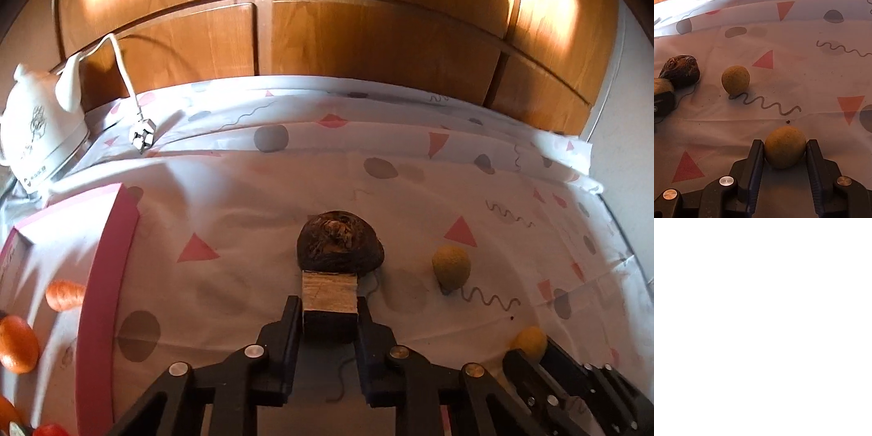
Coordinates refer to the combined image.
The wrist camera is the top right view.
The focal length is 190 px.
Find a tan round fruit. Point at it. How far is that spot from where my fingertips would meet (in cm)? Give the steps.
Where the fingertips would meet: at (785, 147), depth ≈ 12.9 cm
Tan round fruit: at (785, 147), depth ≈ 11.1 cm
Ahead = object depth − fingertip depth = 11.1 − 12.9 = -1.8 cm
Right of the fingertips ≈ -0.1 cm
Down from the fingertips ≈ -0.5 cm
Distance = √(ahead² + right² + down²) = √((-1.8)² + (-0.1)² + (-0.5)²) = 1.9 cm
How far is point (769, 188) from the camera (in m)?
0.108
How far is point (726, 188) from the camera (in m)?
0.073
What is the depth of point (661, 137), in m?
0.137
